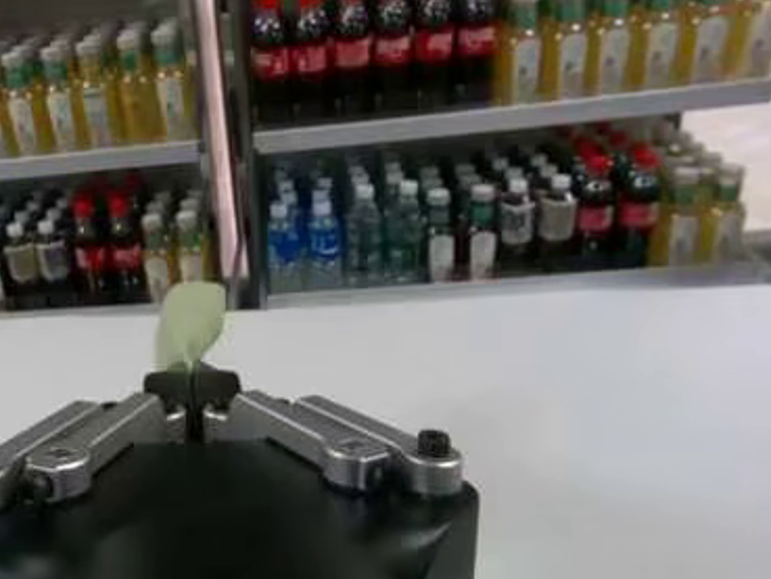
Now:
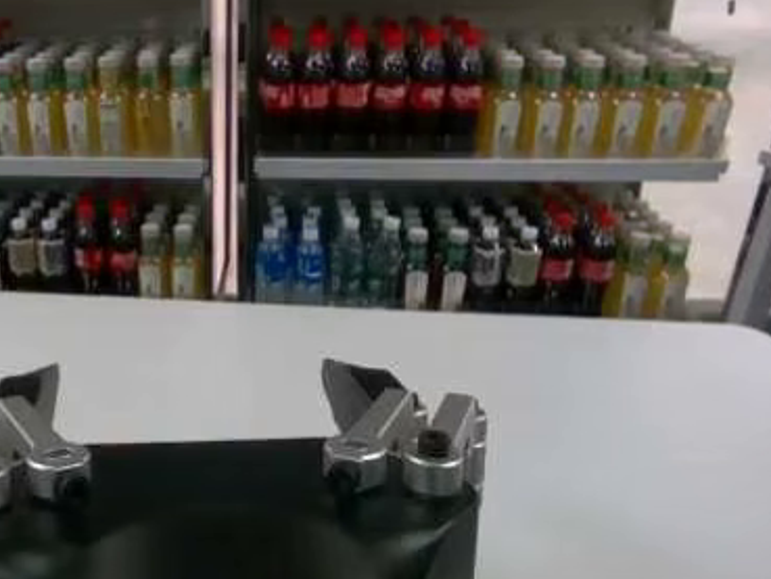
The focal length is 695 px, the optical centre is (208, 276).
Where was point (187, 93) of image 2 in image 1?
[173, 71]
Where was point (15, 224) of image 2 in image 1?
[11, 230]
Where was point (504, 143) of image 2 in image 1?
[525, 86]
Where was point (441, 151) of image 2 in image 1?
[456, 103]
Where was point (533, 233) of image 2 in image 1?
[566, 181]
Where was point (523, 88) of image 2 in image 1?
[541, 23]
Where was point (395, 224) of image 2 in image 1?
[413, 188]
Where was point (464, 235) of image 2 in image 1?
[490, 191]
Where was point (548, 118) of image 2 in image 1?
[572, 53]
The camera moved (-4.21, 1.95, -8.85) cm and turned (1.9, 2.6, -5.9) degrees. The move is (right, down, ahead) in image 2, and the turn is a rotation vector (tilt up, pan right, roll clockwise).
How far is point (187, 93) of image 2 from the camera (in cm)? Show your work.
In image 1: (173, 71)
Lens distortion: small
With the camera's turn undone = (173, 71) rotated by (-1.9, -2.6, 5.9) degrees = (162, 91)
Disparity in x = 162 - 187 = -25 px
Pixels from centre = 162 - 208 = -46 px
Depth = (focal length × move right - pixels from centre × move ahead) / disparity = (695 × (-4.21) - (-46) × (-8.85)) / (-25) = (-2925.95 - 407.1) / (-25) = -3333.05 / (-25) = 133.3 cm
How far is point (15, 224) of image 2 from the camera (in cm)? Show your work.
In image 1: (11, 230)
Lens distortion: small
With the camera's turn undone = (11, 230) rotated by (-1.9, -2.6, 5.9) degrees = (-18, 231)
Disparity in x = -18 - 15 = -33 px
Pixels from centre = -18 - 208 = -226 px
Depth = (focal length × move right - pixels from centre × move ahead) / disparity = (695 × (-4.21) - (-226) × (-8.85)) / (-33) = (-2925.95 - 2000.1) / (-33) = -4926.05 / (-33) = 149.3 cm
